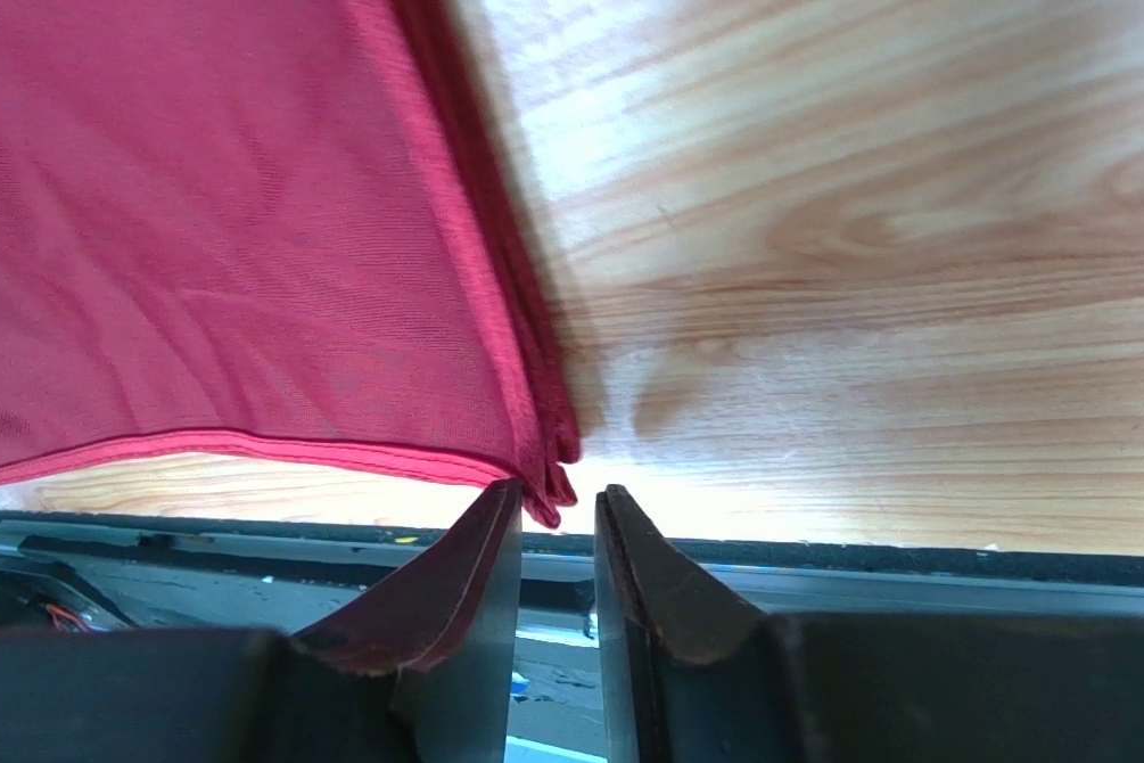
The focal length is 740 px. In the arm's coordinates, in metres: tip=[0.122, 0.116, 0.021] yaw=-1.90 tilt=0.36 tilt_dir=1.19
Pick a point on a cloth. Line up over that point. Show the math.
Cloth: at (184, 252)
Spot straight below the gripper: (566, 465)
Gap right in the picture ≈ -0.086 m
Gap up in the picture ≈ 0.031 m
Picture right, in the arm's axes = (cos(yaw), sin(yaw)) = (cos(-1.90), sin(-1.90)) = (-0.323, -0.946)
Picture up, in the arm's axes = (-sin(yaw), cos(yaw)) = (0.946, -0.323)
Move = gap right × picture right + gap up × picture up = -0.086 × (-0.323, -0.946) + 0.031 × (0.946, -0.323) = (0.057, 0.071) m
Goal = tip + move = (0.122, 0.116) + (0.057, 0.071) = (0.179, 0.187) m
Length of the move = √(0.057² + 0.071²) = 0.091 m
Lined up already (within 0.02 m)? 0.091 ≥ 0.02, so no
